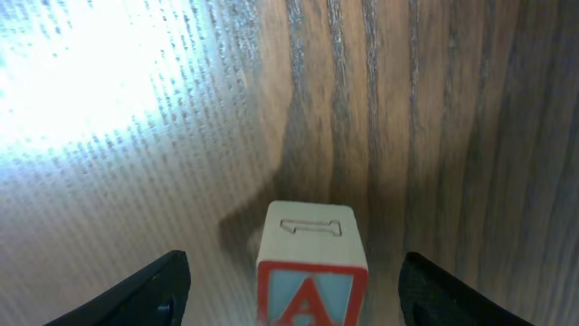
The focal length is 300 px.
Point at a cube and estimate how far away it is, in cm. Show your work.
Position in the image: (312, 266)
Edges: (257, 263), (365, 263)
Apparent span = 365 − 257 = 108 px
Actual span ≈ 2.9 cm
Distance = focal length × actual span ÷ apparent span = 300 × 2.9 ÷ 108 = 8.1 cm
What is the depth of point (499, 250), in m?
0.111
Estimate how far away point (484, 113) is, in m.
0.090
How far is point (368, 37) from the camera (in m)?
0.083
